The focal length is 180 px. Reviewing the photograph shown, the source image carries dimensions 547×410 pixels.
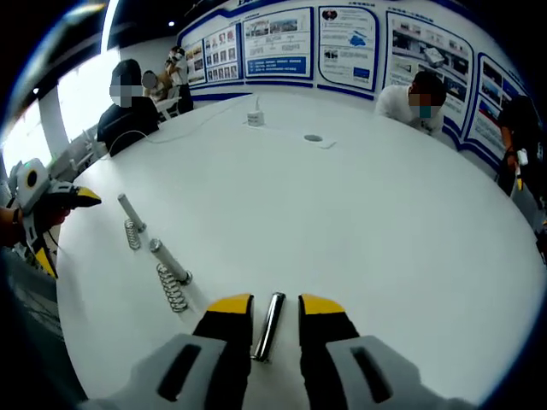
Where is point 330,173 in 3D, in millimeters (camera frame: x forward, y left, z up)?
(271, -84, 58)

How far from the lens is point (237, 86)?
2.468m

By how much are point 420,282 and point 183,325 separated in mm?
234

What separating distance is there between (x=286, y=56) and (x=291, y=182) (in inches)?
93.48

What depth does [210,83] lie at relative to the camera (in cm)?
275.6

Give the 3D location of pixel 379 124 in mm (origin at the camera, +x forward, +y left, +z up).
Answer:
(530, -381, 319)

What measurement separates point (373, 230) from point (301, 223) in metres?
0.086

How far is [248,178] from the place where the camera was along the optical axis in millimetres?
262

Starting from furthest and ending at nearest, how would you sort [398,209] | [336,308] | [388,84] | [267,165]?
[388,84] > [267,165] > [398,209] > [336,308]

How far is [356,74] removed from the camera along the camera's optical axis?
136.2cm

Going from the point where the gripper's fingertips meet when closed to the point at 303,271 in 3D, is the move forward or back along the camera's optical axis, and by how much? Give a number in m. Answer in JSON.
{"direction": "forward", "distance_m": 0.032}

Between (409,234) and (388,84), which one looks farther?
(388,84)

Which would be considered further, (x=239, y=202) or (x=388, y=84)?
(x=388, y=84)

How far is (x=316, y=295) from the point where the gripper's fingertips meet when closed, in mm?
35

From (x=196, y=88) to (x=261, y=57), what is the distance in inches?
84.44

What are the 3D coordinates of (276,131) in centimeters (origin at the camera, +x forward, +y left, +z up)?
(40.3, 0.0, 18.8)

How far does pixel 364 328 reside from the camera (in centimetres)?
11.3

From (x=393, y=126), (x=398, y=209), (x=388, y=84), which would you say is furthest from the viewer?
(x=388, y=84)

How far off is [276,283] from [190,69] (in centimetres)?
470.7

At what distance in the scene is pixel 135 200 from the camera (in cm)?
23.6

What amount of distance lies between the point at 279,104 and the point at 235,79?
2560 millimetres

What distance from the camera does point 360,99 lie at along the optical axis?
1.542m

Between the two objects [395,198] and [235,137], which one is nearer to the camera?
[395,198]

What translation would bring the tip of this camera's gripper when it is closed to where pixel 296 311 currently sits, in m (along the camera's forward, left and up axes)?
(0.004, -0.012, -0.020)

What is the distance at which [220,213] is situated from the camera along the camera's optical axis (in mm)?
211

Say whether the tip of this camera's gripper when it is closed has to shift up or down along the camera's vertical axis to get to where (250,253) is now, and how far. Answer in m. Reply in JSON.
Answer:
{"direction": "up", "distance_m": 0.020}

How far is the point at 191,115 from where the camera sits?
619mm
